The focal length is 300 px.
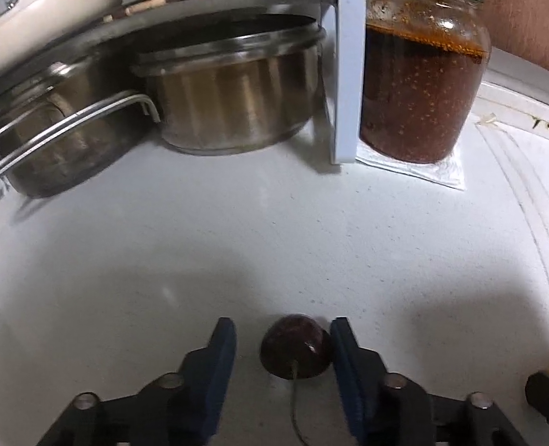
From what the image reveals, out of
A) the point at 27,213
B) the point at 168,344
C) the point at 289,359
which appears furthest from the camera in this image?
the point at 27,213

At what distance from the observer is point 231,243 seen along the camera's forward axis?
169mm

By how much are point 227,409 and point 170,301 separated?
0.209 feet

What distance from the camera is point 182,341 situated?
129 mm

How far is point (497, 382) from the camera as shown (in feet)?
0.316

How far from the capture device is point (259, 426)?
10.0 cm

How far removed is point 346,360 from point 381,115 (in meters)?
0.172

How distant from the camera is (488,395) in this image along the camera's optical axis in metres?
0.093

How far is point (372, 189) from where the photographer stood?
192mm

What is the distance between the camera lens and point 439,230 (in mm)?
164

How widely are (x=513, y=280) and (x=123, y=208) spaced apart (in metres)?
0.268

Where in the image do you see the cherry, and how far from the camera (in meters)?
(295, 351), 0.102 meters

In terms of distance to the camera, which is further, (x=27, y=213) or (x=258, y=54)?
(x=27, y=213)

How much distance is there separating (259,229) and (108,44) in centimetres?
19.4

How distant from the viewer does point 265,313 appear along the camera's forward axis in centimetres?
13.7

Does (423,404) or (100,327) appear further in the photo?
(100,327)

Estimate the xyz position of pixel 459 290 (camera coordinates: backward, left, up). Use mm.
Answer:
(-134, -99, -34)

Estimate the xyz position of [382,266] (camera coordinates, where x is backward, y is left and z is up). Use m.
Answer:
(-0.150, -0.058, -0.022)
